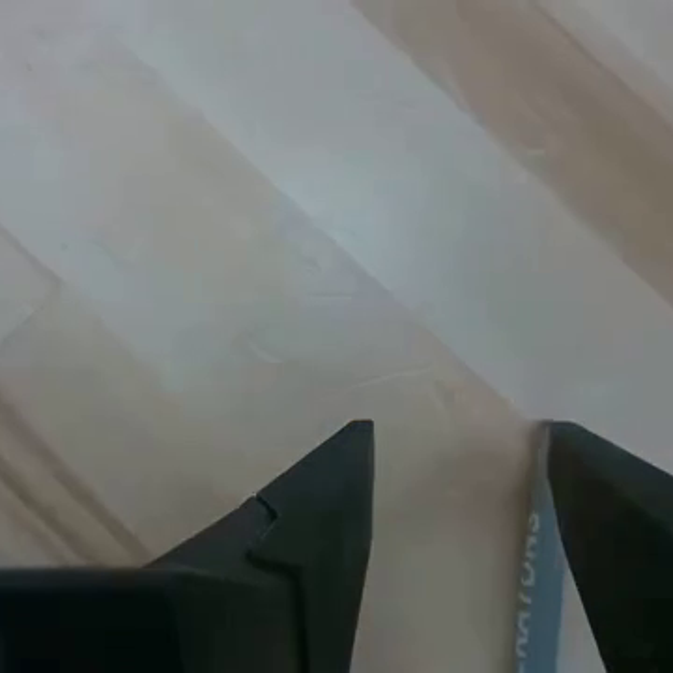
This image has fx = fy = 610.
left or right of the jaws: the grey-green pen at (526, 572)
Right
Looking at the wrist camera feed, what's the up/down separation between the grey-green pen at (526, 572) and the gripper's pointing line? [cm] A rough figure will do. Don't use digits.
Three centimetres down
